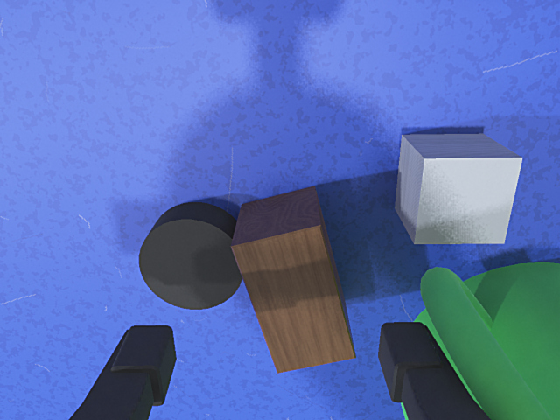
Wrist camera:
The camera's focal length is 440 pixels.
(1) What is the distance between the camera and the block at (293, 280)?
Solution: Looking through the camera, the block at (293, 280) is about 0.119 m away.
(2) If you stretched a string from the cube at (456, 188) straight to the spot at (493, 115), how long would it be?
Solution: A straight line from the cube at (456, 188) to the spot at (493, 115) would be 0.033 m long.
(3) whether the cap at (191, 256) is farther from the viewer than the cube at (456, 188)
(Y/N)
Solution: Y.
